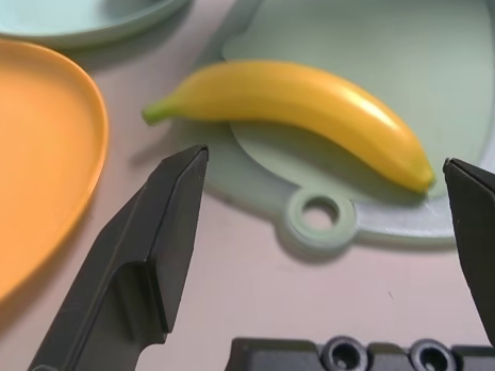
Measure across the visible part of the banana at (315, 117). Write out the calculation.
Physical size ≈ 12.9 cm
Edges: (181, 82), (422, 146)
Apparent size = √((422 − 181)² + (146 − 82)²) = 249 px
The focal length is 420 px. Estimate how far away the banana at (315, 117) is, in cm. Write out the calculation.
Distance = focal length × physical size / apparent size = 420 × 12.9 / 249 = 21.8 cm
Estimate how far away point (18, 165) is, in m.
0.224
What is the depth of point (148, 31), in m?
0.301
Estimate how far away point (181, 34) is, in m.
0.299
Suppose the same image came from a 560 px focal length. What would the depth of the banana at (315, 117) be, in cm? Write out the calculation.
Distance = focal length × physical size / apparent size = 560 × 12.9 / 249 = 29.0 cm
